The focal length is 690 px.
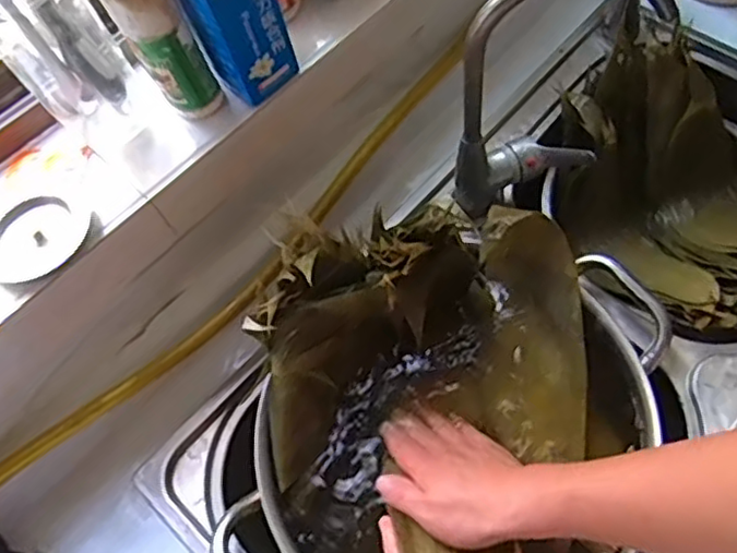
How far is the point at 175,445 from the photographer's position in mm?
642

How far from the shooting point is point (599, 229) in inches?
31.03

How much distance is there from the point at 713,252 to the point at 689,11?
299mm

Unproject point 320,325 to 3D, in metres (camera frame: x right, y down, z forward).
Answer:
(-0.037, 0.038, 0.573)

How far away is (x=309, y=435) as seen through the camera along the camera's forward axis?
0.58m

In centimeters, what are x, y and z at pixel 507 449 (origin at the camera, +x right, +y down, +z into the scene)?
(11.3, 13.8, 56.3)

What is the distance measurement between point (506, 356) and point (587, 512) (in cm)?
17.2

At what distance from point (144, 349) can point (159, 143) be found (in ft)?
0.61

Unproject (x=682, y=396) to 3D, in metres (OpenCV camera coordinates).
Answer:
(0.280, 0.106, 0.600)

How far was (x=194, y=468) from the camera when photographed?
64.2 cm

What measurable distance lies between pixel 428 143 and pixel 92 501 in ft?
1.60

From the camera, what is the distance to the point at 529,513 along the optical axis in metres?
0.45

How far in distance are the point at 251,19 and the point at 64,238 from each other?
222 millimetres

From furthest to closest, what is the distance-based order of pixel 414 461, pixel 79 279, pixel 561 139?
pixel 561 139 > pixel 79 279 > pixel 414 461

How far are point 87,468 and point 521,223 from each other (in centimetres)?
44.7

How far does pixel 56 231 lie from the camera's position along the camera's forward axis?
55.7 centimetres

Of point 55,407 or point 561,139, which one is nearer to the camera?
point 55,407

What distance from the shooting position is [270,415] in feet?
1.90

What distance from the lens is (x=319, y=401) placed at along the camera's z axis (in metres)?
0.58

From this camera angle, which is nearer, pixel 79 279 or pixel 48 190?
pixel 48 190

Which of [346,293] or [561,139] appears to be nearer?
[346,293]

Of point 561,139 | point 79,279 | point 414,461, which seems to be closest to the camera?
point 414,461

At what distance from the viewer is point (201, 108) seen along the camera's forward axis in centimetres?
57.8
